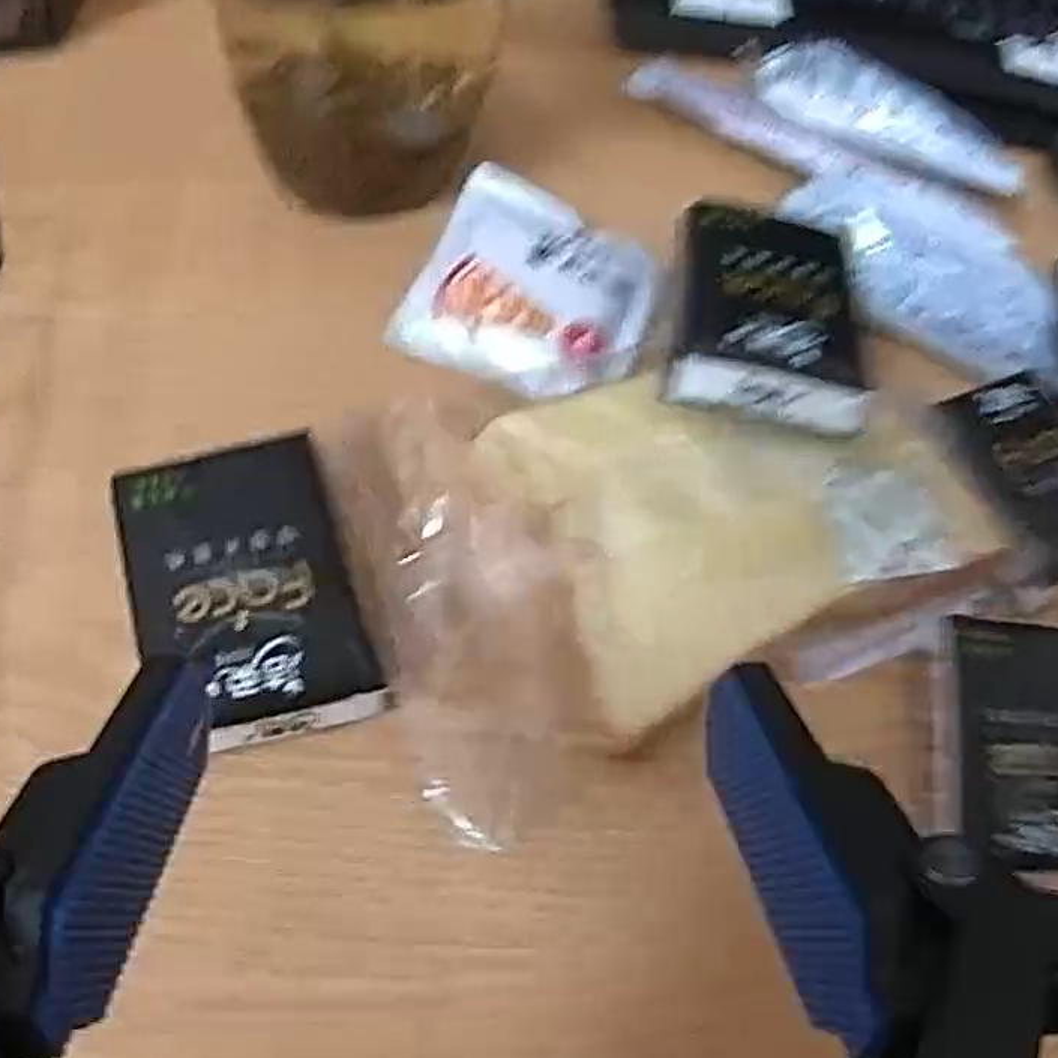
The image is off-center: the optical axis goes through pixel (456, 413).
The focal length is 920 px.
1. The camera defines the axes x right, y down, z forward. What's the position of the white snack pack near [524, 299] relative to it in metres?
(0.020, -0.035, 0.250)
